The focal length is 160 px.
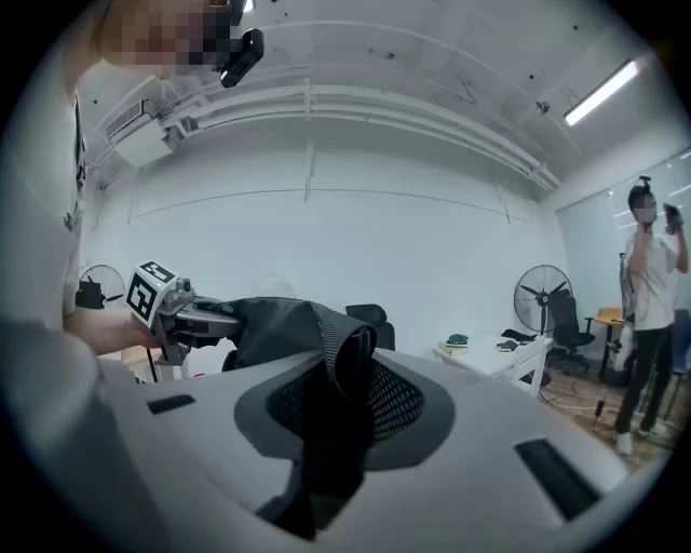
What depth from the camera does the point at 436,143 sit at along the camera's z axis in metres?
1.648

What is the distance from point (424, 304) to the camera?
134.3 cm

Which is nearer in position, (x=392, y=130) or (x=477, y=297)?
(x=477, y=297)

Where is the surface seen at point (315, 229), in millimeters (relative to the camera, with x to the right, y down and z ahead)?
(-265, -362, 1336)

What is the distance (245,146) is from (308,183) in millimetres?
953

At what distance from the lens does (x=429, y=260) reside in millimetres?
1401

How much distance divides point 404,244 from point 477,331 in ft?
3.914

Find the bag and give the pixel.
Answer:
(343, 363)

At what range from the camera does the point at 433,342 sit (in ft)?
4.279

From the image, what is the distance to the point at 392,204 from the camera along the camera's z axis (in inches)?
56.59

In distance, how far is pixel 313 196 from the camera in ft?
4.504

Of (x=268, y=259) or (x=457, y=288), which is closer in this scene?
(x=268, y=259)

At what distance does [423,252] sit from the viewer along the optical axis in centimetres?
140.6

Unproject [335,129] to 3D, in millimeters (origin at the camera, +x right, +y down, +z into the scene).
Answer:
(-136, -1623, 1493)

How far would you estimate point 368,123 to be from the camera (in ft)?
5.105

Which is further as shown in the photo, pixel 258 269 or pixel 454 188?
pixel 454 188

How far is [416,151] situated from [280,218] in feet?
5.589

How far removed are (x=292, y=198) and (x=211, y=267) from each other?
95.7 centimetres
